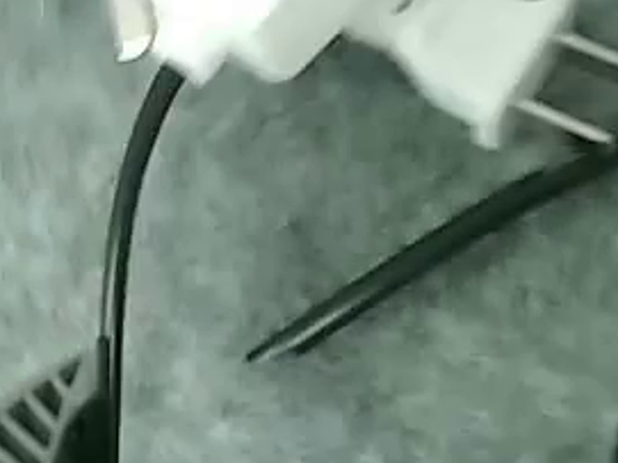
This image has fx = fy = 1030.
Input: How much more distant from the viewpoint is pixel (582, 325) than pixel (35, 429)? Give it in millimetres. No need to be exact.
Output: 62 mm
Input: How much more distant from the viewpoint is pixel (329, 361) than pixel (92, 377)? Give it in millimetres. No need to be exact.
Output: 64 mm
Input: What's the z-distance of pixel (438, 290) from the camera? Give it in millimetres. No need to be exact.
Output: 174 mm
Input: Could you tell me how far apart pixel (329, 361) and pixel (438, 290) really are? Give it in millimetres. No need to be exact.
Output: 22 mm
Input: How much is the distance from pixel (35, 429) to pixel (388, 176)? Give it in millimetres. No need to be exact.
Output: 89 mm
